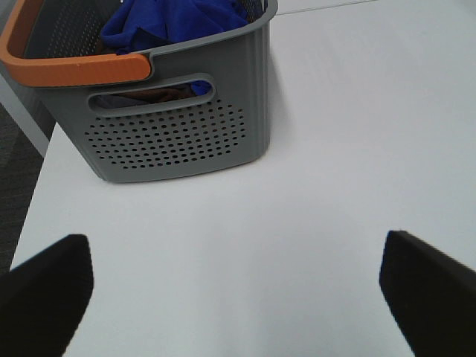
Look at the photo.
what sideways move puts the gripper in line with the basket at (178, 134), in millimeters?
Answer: Left: 58 mm.
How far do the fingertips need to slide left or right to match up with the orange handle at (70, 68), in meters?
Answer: Left: 0.137 m.
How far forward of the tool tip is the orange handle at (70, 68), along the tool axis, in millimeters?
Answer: Roughly 220 mm.
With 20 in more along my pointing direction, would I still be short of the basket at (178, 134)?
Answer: No.
